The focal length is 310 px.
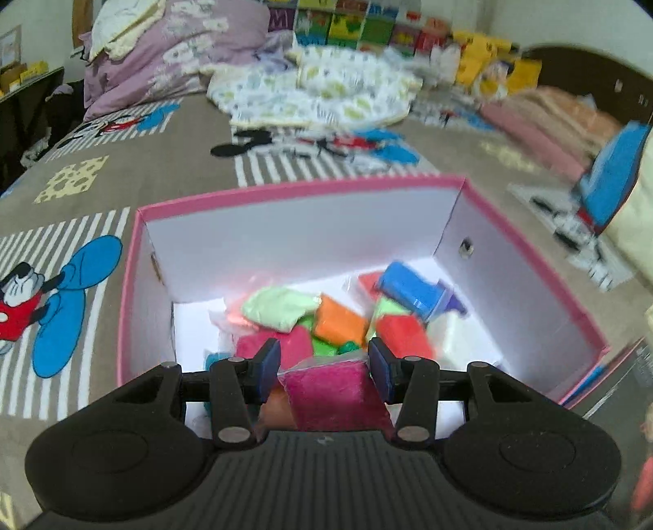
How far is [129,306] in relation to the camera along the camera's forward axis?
0.135 meters

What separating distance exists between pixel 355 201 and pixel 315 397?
15.8 centimetres

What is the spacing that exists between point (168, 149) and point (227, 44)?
58.0 cm

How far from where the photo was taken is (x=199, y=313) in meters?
0.248

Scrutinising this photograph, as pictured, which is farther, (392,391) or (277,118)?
(277,118)

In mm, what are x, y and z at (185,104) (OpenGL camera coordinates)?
(-384, 462, -690)

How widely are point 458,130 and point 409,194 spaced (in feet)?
2.130

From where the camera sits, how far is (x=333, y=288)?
0.926ft

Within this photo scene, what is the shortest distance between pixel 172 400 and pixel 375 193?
210 mm

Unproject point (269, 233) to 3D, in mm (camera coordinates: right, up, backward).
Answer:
(-42, 29, -230)

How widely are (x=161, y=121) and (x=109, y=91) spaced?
358mm

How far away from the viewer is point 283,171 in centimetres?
43.5

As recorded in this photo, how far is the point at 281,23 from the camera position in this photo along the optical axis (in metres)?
1.078

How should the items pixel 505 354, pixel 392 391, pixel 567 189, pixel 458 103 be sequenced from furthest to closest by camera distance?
pixel 458 103
pixel 567 189
pixel 505 354
pixel 392 391

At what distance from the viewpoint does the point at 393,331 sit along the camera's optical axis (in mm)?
197

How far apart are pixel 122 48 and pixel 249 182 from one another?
0.771 meters

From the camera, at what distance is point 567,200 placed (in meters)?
0.539

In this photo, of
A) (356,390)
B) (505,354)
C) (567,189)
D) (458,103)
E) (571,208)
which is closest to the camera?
(356,390)

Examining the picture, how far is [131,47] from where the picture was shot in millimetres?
597

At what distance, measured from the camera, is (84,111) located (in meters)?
0.777

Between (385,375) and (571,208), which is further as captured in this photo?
(571,208)

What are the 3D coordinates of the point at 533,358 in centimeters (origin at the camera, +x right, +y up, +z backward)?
(17.7, -7.4, -20.7)

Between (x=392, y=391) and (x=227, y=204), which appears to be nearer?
(x=392, y=391)
